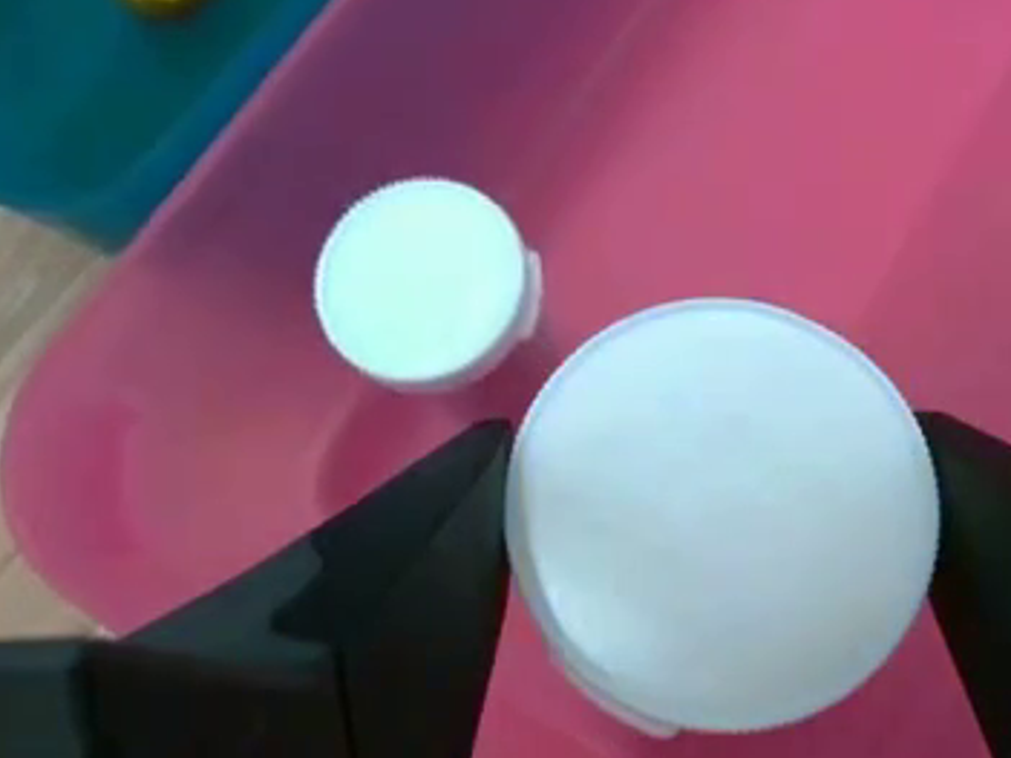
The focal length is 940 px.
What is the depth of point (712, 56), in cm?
19.5
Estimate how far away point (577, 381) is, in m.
0.10
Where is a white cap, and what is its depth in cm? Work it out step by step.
Location: (721, 482)
Edge pixels: (508, 517), (937, 517)
Apparent size = 937 − 508 = 429 px
Actual size ≈ 4.3 cm
Distance = focal length × actual size / apparent size = 940 × 4.3 / 429 = 9.4 cm
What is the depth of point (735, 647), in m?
0.09
